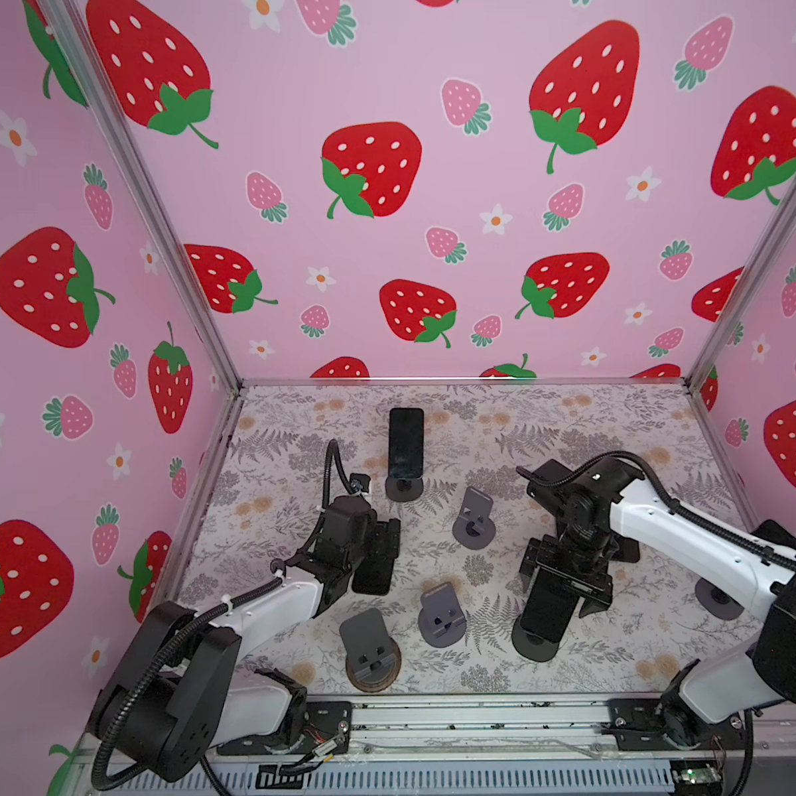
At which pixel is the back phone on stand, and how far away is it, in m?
(406, 426), 0.991 m
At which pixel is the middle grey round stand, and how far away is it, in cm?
(474, 528), 91.4 cm
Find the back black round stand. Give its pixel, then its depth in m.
(398, 488), 1.033 m
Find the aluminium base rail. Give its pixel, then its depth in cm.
(622, 739), 73.8 cm
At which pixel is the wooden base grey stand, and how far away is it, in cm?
(374, 660), 76.0 cm
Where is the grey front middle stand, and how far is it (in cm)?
(442, 621), 80.7 cm
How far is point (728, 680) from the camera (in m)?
0.561
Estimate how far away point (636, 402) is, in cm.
119.7
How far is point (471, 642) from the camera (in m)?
0.839
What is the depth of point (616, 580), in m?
0.909
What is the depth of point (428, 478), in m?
1.054
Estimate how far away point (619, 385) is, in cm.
123.5
